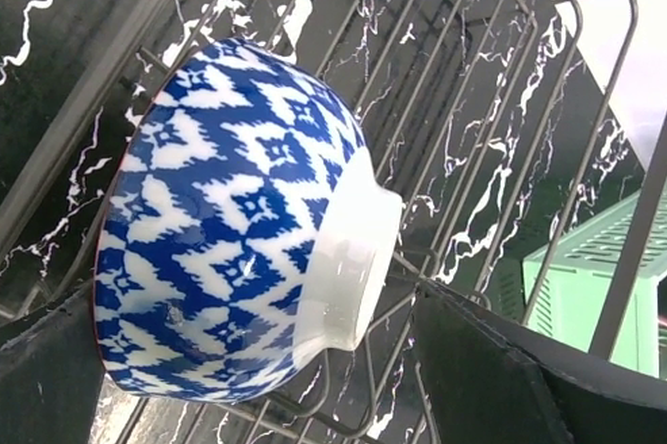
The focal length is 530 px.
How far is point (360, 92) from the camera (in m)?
0.300
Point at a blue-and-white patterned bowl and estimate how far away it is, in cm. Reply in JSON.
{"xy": [233, 233], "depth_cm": 11.3}
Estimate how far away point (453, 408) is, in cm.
11.7
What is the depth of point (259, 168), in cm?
11.5
